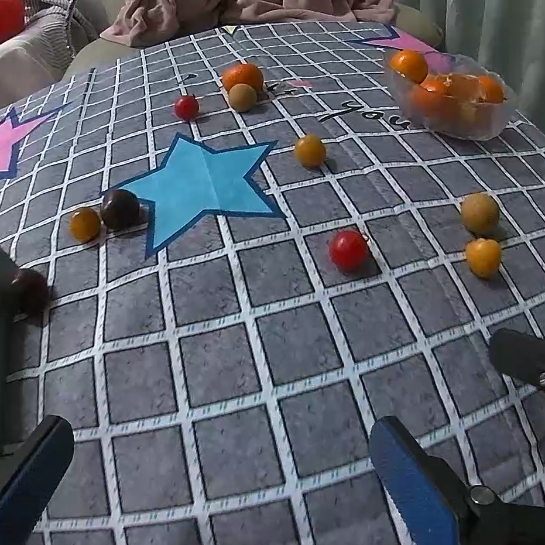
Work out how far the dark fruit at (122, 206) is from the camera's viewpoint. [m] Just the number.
0.216
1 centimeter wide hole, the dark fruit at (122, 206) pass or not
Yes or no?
No
